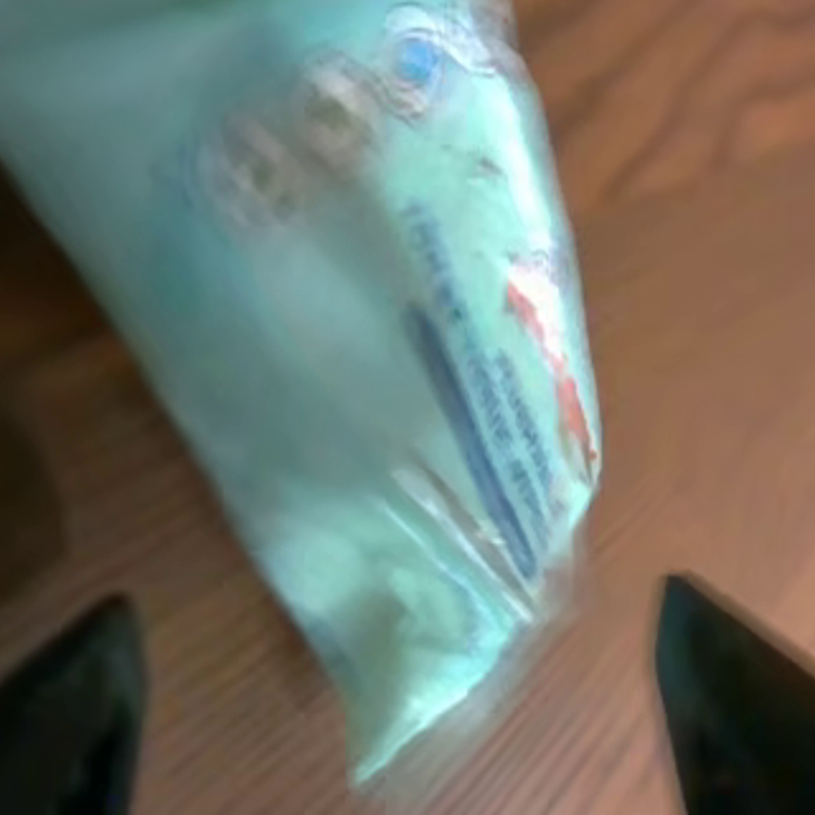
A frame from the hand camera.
**Question:** Along the direction of approach, how far does the packet at (366, 209) lie ahead of the tips? Measure in mm.
**Answer:** Roughly 24 millimeters.

**Question:** Tell me the horizontal and vertical moves to align the end effector with the packet at (366, 209). Measure in mm.
**Answer:** Left 1 millimeter and up 46 millimeters.

